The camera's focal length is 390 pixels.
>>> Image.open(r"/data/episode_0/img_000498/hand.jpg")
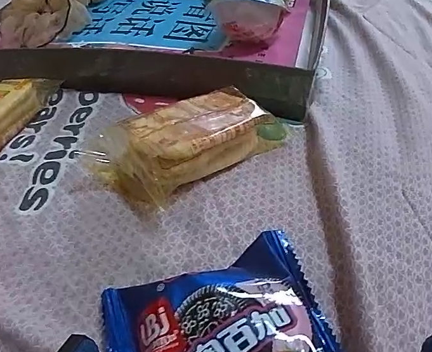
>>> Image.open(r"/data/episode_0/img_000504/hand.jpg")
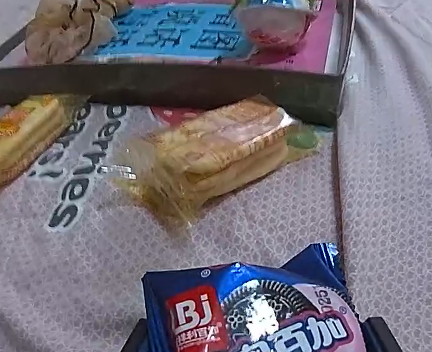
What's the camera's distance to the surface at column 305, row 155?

Roughly 20.8 cm.

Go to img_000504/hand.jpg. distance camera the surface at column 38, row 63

Roughly 30.7 cm from the viewpoint.

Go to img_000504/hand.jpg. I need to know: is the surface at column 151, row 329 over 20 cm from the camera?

No.

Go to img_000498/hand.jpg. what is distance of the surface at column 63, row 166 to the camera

Depth: 20.1 cm.

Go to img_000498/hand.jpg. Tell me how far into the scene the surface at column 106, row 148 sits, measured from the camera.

Around 20.9 cm.

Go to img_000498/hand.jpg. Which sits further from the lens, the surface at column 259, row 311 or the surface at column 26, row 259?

The surface at column 26, row 259 is further.

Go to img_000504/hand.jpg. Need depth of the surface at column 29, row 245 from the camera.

It's 17.4 cm away.

